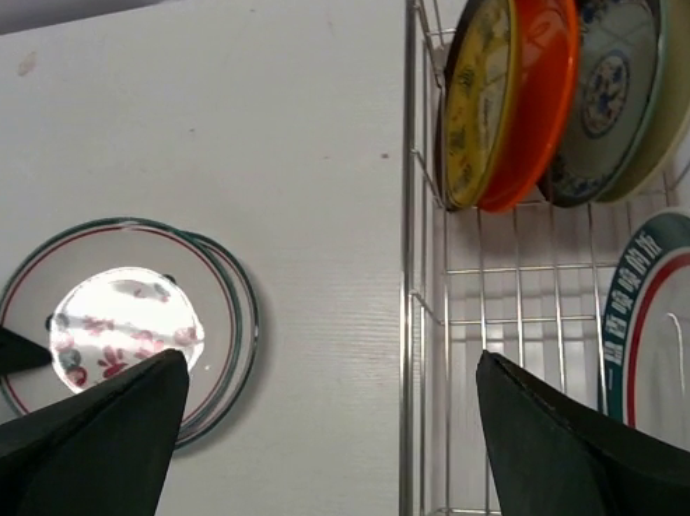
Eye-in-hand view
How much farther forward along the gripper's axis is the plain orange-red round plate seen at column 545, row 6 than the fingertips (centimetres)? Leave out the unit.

26.2

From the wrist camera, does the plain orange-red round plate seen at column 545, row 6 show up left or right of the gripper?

right

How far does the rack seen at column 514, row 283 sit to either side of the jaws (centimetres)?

12.7 right

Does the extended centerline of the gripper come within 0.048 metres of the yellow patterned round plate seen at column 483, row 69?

No

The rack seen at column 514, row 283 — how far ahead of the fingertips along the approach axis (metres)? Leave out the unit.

0.197

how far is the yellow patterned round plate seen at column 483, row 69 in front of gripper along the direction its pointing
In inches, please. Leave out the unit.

11.3

